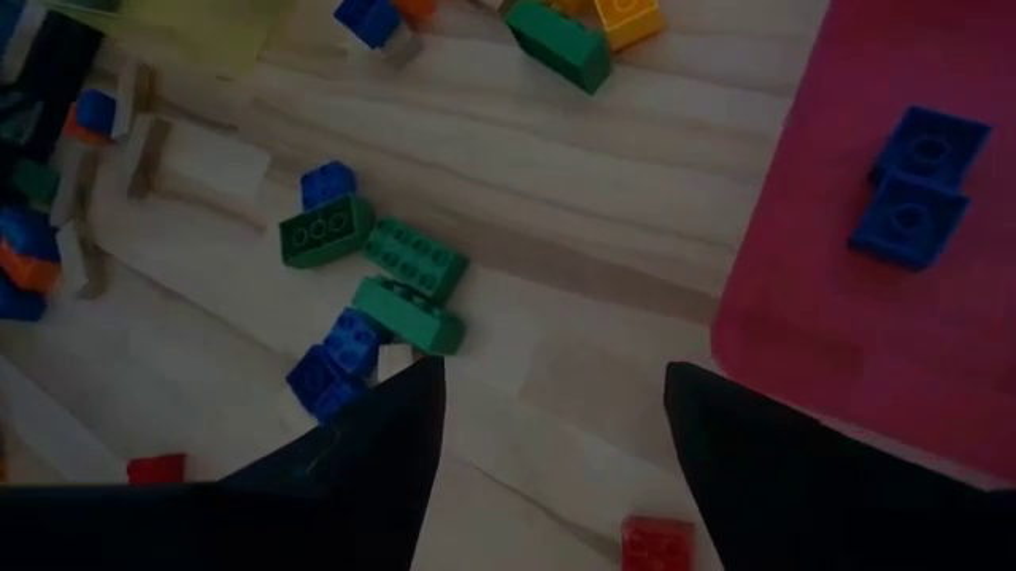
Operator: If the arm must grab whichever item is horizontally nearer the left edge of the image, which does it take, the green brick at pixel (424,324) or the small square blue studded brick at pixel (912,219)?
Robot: The green brick.
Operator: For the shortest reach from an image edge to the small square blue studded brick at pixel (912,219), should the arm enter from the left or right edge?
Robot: Right.
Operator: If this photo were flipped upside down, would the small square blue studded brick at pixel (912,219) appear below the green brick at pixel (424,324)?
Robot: Yes.
